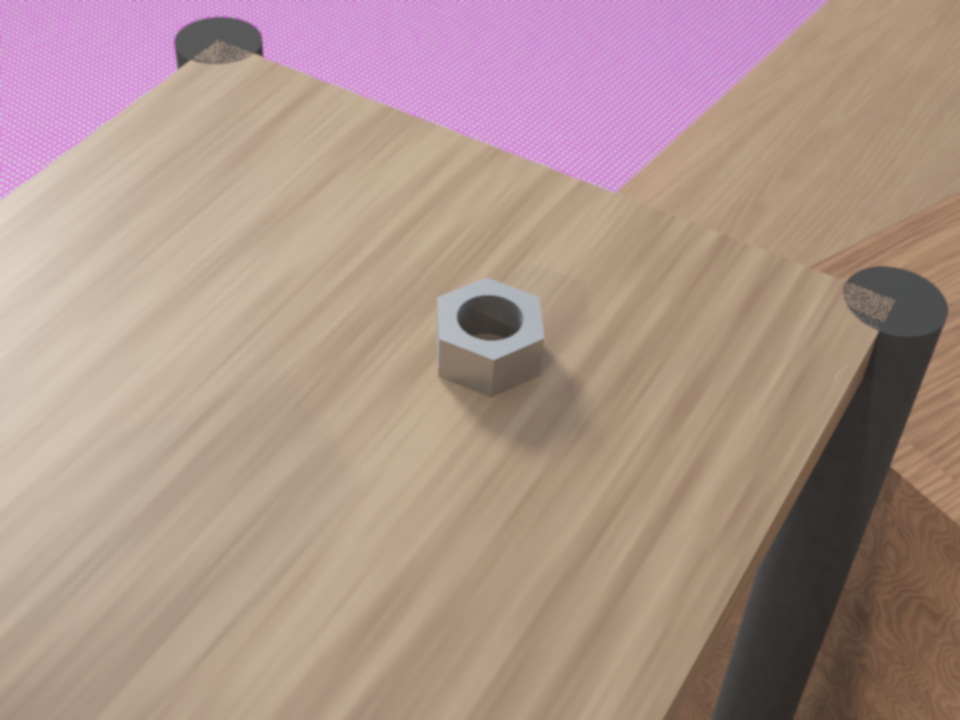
**Question:** How far is the spot at x=469, y=461 from me, looking through this camera?
a: 0.252 m b: 0.126 m
**Answer:** a

**Question:** Please tell me the depth of the spot at x=693, y=698 as seen from the camera.
a: 0.254 m b: 0.478 m
**Answer:** b

**Question:** i need the depth for the nut @ x=489, y=317
a: 0.272 m b: 0.031 m c: 0.132 m d: 0.064 m
**Answer:** a

**Question:** Depth ordering question: the spot at x=346, y=279 in front of the spot at x=531, y=719 relative to the camera?
a: Yes b: No
**Answer:** b

**Question:** What's the camera depth reading for the spot at x=712, y=386?
a: 0.069 m b: 0.108 m c: 0.170 m d: 0.268 m
**Answer:** d

**Question:** What is the true 3D distance from the nut @ x=489, y=317 to the spot at x=693, y=698?
a: 0.382 m b: 0.249 m c: 0.895 m d: 0.585 m
**Answer:** b

**Question:** Tell me how far it is between the spot at x=712, y=386 and the spot at x=329, y=461.
a: 0.074 m b: 0.118 m c: 0.190 m
**Answer:** a

